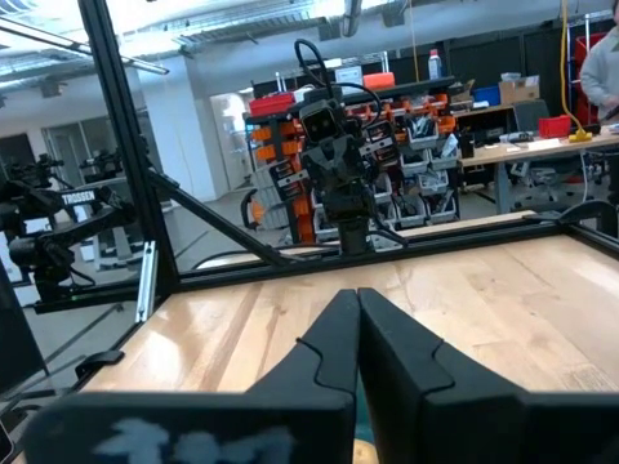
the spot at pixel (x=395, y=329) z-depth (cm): 7.9
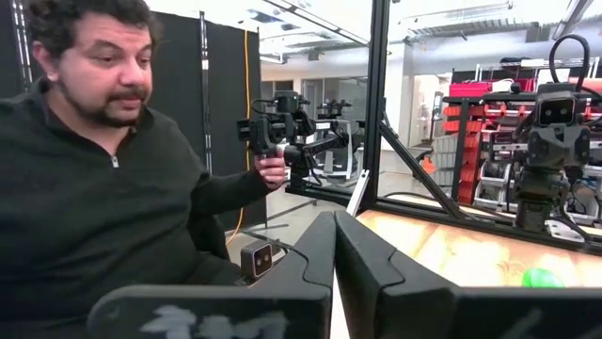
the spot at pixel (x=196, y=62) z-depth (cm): 201.0
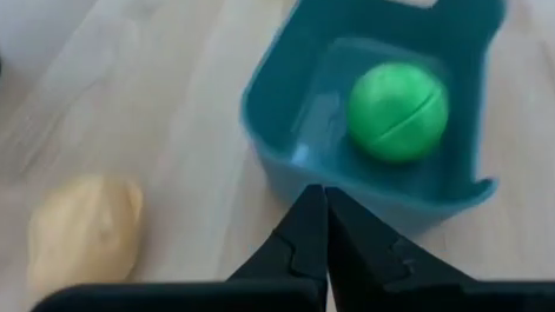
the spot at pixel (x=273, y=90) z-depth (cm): 19.2
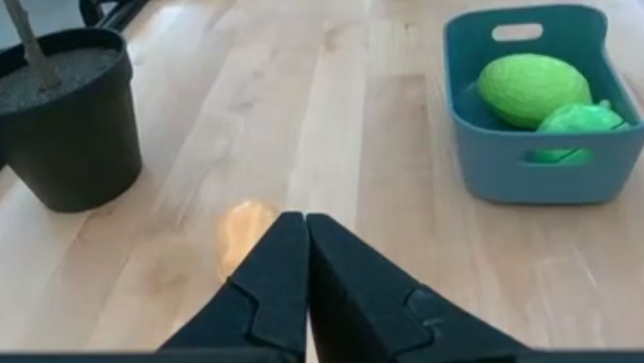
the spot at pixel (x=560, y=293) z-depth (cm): 29.2
